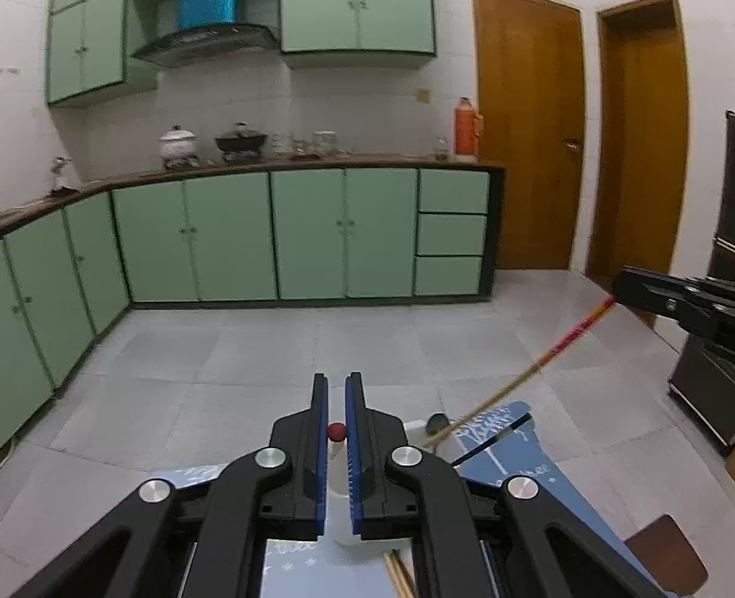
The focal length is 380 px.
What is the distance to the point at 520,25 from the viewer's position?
1.894 metres

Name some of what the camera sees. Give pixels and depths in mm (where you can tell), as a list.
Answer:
- blue mat [531,458]: 495 mm
- spoon [436,422]: 404 mm
- black chopstick [471,454]

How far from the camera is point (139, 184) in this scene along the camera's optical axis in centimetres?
167.9

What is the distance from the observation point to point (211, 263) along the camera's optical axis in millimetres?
1914

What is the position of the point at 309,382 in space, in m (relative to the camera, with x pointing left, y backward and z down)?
(0.231, -1.475, 0.337)

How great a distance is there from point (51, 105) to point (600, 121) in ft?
12.238

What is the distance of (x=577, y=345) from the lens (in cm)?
171.0

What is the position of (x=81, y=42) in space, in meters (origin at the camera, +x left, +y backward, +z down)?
(1.655, -1.321, -1.521)

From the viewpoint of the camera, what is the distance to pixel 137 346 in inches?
64.39

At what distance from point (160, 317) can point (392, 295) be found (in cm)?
134.1

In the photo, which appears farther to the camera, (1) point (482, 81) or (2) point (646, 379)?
(1) point (482, 81)

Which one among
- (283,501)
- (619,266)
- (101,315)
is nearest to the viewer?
(283,501)

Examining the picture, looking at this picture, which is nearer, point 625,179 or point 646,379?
point 646,379

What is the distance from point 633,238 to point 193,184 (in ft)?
9.276

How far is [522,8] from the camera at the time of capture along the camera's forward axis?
1.832 meters

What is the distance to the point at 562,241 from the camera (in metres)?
2.618

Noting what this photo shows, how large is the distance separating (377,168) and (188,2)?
1.516 metres

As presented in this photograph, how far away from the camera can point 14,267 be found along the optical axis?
94.8 centimetres
